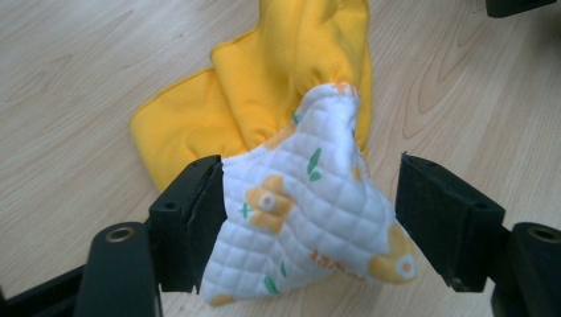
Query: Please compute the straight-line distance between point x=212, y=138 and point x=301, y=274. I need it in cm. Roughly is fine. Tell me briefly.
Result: A straight line from point x=212, y=138 to point x=301, y=274 would be 9 centimetres long.
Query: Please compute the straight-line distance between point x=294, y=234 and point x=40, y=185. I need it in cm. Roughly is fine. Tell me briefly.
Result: A straight line from point x=294, y=234 to point x=40, y=185 would be 18 centimetres long.
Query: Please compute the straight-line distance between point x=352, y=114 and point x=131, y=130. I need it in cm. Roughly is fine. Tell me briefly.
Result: A straight line from point x=352, y=114 to point x=131, y=130 would be 15 centimetres long.
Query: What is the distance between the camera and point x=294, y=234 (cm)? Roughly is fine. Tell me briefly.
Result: The estimated depth of point x=294, y=234 from the camera is 13 centimetres.
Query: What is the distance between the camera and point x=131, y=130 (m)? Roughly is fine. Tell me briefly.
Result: From the viewpoint of this photo, point x=131, y=130 is 0.19 metres away.
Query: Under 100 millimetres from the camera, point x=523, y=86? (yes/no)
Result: No.
